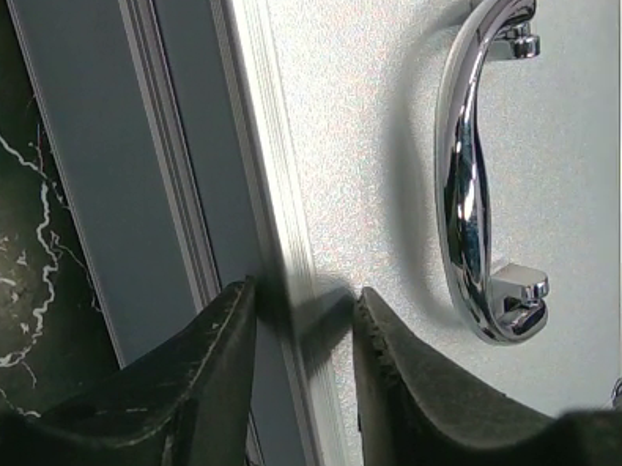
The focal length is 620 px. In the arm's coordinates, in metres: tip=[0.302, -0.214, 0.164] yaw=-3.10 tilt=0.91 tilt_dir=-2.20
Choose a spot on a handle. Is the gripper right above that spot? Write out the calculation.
Handle: at (503, 306)
Spot straight below the gripper: (300, 295)
Gap right in the image ≈ 0.059 m
Gap up in the image ≈ -0.011 m
Image right, in the arm's axes = (cos(yaw), sin(yaw)) = (cos(-3.10), sin(-3.10)) = (-0.999, -0.042)
Image up, in the arm's axes = (-sin(yaw), cos(yaw)) = (0.042, -0.999)
Move = gap right · image right + gap up · image up = 0.059 · (-0.999, -0.042) + (-0.011) · (0.042, -0.999) = (-0.059, 0.009) m
Goal = tip + move = (0.302, -0.214) + (-0.059, 0.009) = (0.243, -0.205) m
Length of the move = √((-0.059)² + 0.009²) = 0.060 m
Lined up (within 0.02 m)? 0.060 ≥ 0.02, so no
